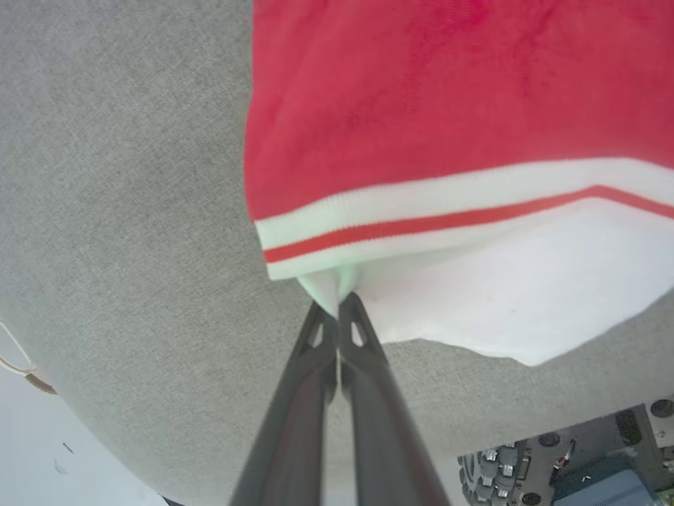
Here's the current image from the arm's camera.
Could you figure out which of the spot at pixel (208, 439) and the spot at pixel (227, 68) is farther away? the spot at pixel (208, 439)
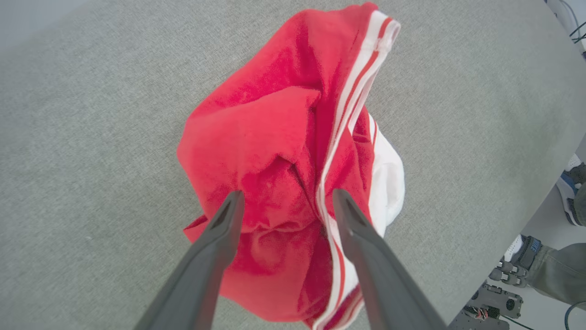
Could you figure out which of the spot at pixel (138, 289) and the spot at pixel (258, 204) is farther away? the spot at pixel (138, 289)
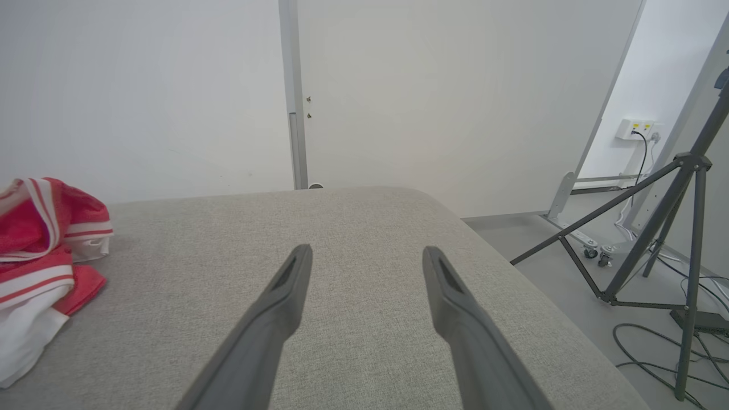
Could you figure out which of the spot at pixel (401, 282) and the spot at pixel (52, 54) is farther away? the spot at pixel (52, 54)
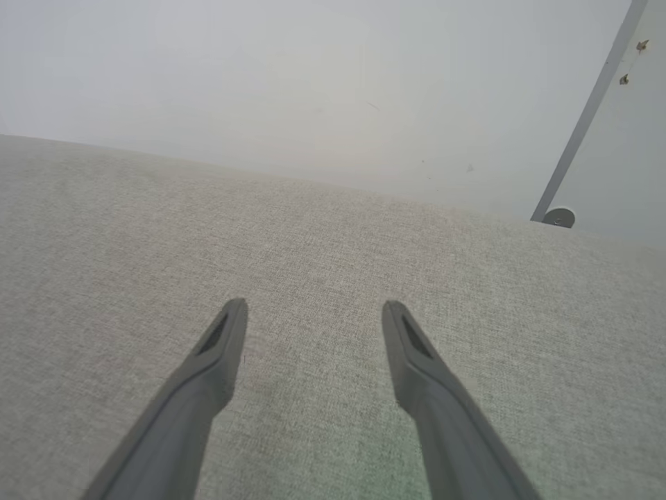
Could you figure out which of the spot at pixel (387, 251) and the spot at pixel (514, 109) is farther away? the spot at pixel (514, 109)
